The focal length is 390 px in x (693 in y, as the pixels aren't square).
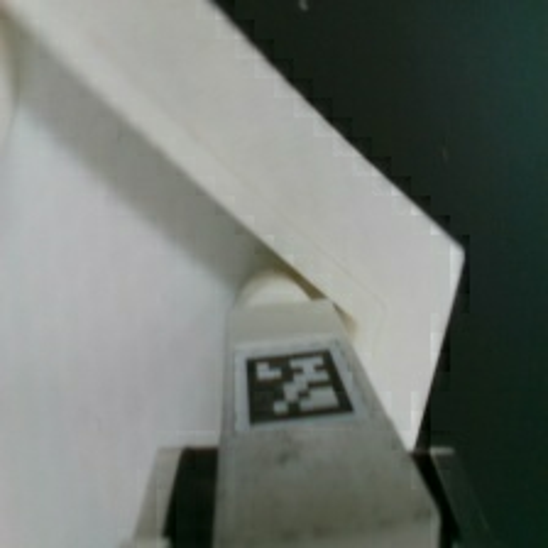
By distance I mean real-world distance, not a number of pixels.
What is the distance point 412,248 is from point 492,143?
57mm

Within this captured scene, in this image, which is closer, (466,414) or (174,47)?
(174,47)

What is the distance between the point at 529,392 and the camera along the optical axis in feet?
0.520

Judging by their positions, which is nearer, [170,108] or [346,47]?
[170,108]

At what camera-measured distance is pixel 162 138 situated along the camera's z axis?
110 mm

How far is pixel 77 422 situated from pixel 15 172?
0.170 feet

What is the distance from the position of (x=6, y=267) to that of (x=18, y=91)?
0.034 meters

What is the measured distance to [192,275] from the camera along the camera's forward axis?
0.138 metres

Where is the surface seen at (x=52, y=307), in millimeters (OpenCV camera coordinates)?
(-78, 7, 134)

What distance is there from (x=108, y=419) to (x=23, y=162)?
57 millimetres

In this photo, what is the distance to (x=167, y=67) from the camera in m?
0.109

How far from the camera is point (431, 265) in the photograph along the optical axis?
4.77 inches

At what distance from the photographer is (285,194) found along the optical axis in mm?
115

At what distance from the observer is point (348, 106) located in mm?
144

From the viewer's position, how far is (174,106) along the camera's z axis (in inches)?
4.33

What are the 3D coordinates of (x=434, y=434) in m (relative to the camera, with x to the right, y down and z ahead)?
(0.063, 0.037, 0.155)

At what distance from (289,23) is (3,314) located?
11.5 cm

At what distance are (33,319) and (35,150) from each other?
32 millimetres

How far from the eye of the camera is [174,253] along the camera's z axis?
0.137 m

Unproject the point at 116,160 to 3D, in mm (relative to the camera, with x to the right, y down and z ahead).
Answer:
(-55, -21, 133)
